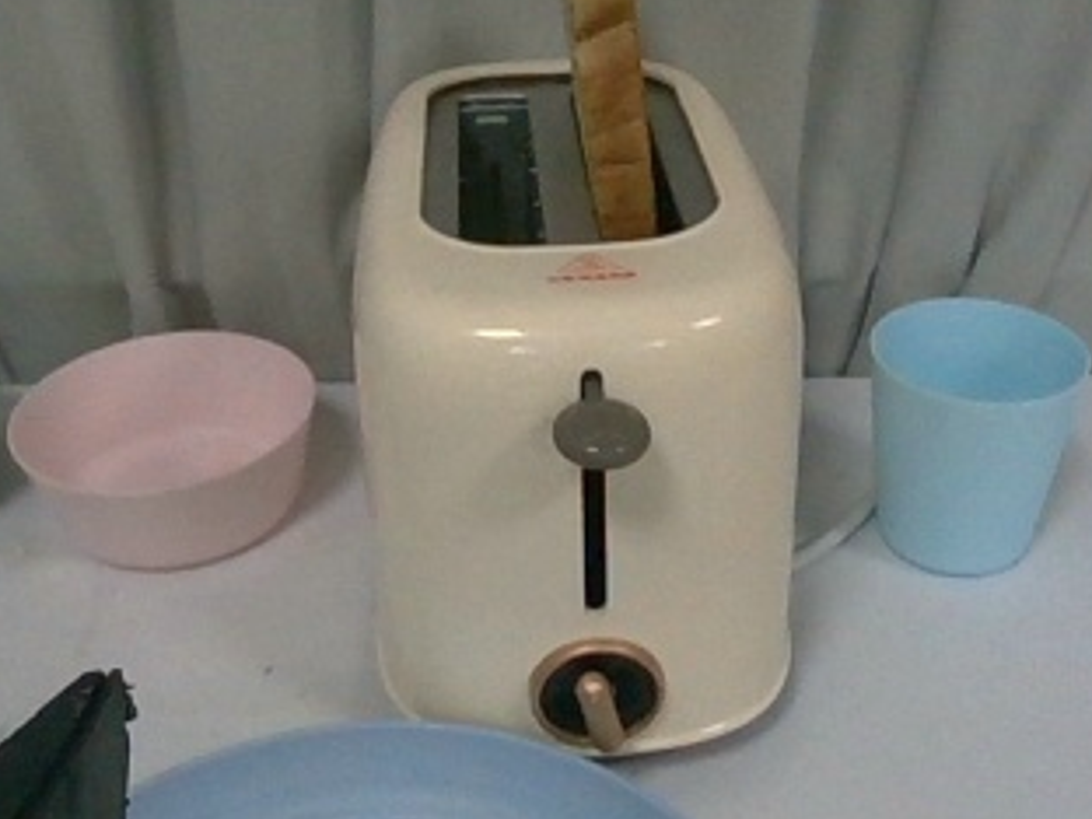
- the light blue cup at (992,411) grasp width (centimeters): 6.5
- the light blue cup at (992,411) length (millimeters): 101
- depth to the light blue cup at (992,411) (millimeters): 462
